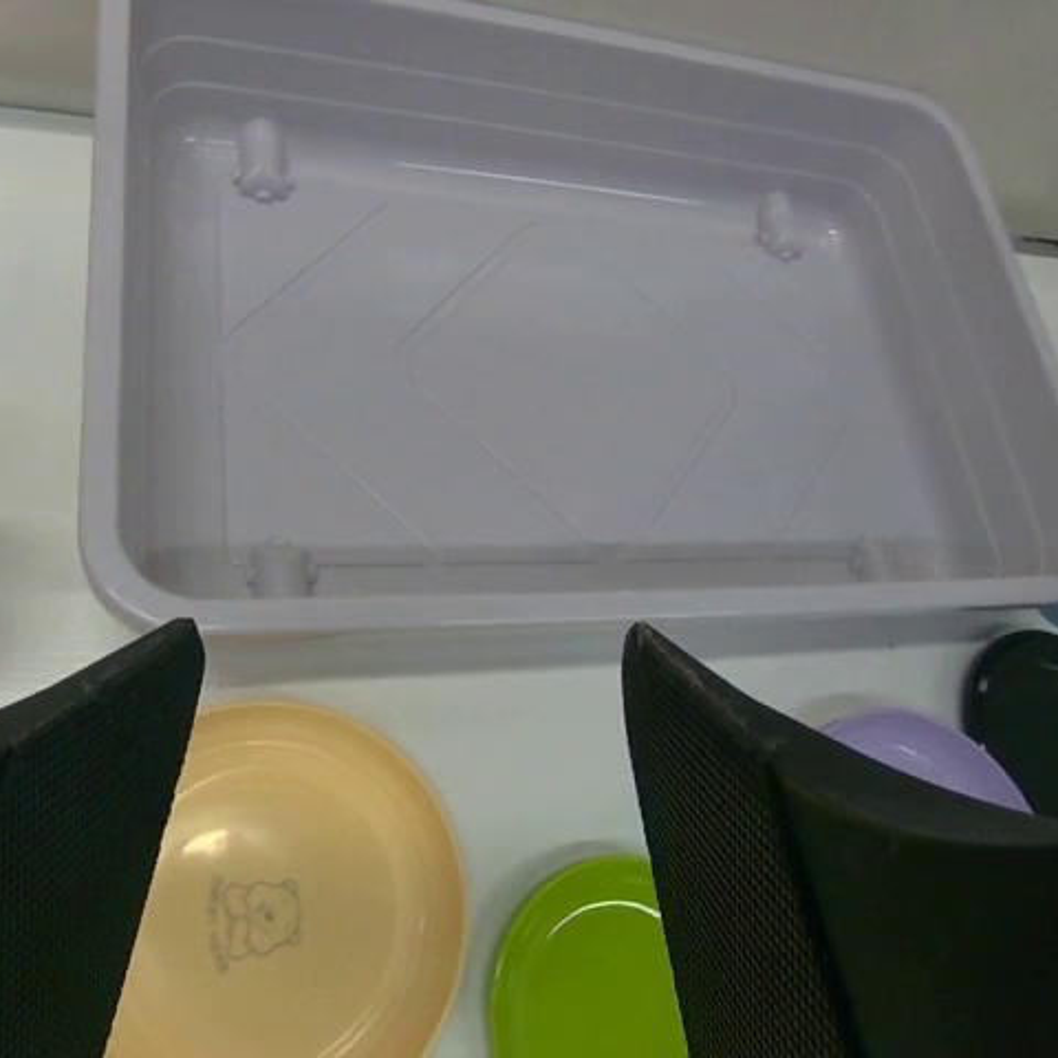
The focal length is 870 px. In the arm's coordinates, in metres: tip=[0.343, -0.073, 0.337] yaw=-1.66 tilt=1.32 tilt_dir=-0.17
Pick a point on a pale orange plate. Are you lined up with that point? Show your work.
Pale orange plate: at (300, 935)
Spot straight below the gripper: (241, 822)
Gap right in the picture ~ 0.034 m
Gap up in the picture ~ -0.051 m
Picture right, in the arm's axes = (cos(yaw), sin(yaw)) = (cos(-1.66), sin(-1.66)) = (-0.089, -0.996)
Picture up, in the arm's axes = (-sin(yaw), cos(yaw)) = (0.996, -0.089)
Move = gap right * picture right + gap up * picture up = 0.034 * (-0.089, -0.996) + (-0.051) * (0.996, -0.089) = (-0.054, -0.029) m
Goal = tip + move = (0.343, -0.073) + (-0.054, -0.029) = (0.289, -0.102) m
Length of the move = sqrt((-0.054)**2 + (-0.029)**2) = 0.061 m
Lined up (within 0.02 m)? 0.061 >= 0.02, so no
